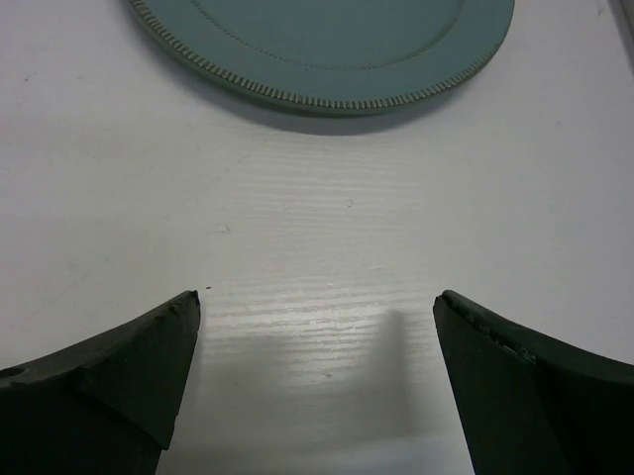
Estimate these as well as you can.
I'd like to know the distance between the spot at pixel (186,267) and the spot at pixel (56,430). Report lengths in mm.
About 98 millimetres.
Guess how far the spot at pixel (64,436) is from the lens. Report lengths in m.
About 0.071 metres.
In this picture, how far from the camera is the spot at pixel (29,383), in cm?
About 6.7 centimetres.
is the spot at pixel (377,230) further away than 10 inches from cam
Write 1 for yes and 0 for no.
0
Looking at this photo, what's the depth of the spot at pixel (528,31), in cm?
About 23.9 centimetres.
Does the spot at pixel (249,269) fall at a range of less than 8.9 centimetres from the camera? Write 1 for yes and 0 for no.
0
